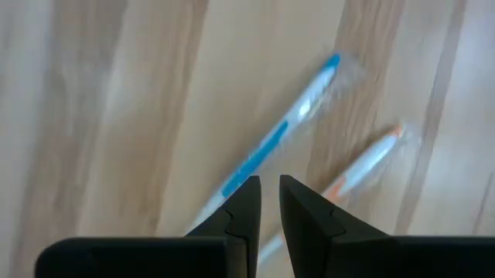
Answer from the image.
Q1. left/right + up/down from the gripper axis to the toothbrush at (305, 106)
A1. It's 2.6 cm to the right and 2.1 cm up.

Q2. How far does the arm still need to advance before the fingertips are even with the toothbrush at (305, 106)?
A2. I'd say 6.4 cm.

